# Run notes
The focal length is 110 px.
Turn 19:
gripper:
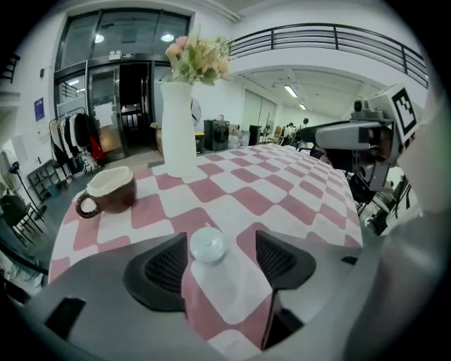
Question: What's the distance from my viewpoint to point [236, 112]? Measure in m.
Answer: 3.68 m

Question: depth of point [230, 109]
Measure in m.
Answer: 3.44 m

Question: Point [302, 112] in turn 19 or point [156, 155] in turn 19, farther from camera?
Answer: point [302, 112] in turn 19

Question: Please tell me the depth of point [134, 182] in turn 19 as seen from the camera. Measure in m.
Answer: 0.18 m

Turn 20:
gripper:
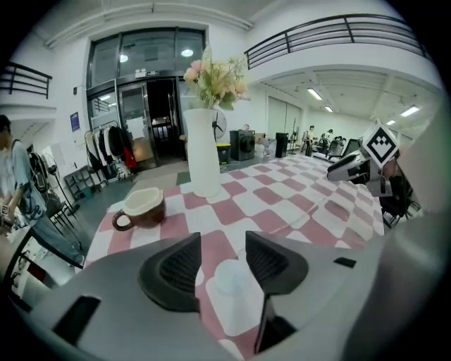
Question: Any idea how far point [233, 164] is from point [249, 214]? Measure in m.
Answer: 2.58 m

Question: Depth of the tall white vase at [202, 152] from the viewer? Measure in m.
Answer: 0.26 m

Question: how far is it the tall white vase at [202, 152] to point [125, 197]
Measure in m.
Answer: 2.22 m

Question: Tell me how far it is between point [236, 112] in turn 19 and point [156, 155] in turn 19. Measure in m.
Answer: 3.25 m

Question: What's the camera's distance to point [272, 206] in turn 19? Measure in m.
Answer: 0.21 m

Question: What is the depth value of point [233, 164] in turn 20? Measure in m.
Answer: 2.77 m

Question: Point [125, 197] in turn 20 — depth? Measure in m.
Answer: 1.56 m

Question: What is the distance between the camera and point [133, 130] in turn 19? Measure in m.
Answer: 2.17 m

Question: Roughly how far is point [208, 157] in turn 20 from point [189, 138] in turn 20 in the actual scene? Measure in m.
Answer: 0.07 m

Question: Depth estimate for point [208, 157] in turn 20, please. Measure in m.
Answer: 0.27 m

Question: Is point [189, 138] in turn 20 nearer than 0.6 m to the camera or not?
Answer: yes

